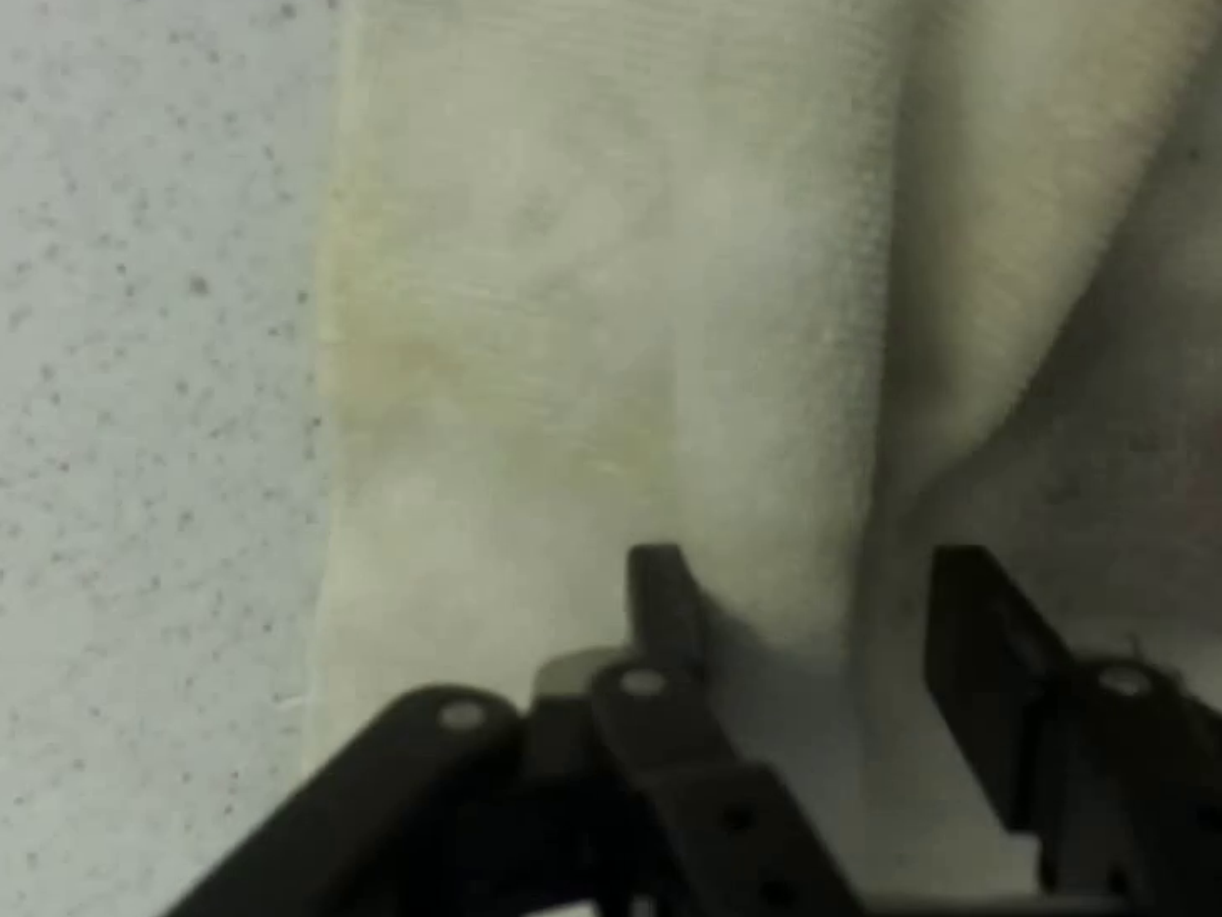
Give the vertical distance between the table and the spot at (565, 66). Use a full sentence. Relative to the table, the height of the spot at (565, 66) is 0.018 meters.
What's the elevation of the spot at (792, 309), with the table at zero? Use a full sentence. Measured up from the table, the spot at (792, 309) is at 0.037 meters.
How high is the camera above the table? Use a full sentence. The lens's height over the table is 0.181 meters.
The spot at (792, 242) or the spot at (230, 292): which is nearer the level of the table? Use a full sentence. Of the spot at (792, 242) and the spot at (230, 292), the spot at (230, 292) is lower.
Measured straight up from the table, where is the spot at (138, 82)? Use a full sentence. Relative to the table, the height of the spot at (138, 82) is 0.000 meters.
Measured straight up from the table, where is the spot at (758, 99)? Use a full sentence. The spot at (758, 99) is 0.031 meters above the table.
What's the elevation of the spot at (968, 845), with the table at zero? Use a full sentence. Measured up from the table, the spot at (968, 845) is at 0.016 meters.
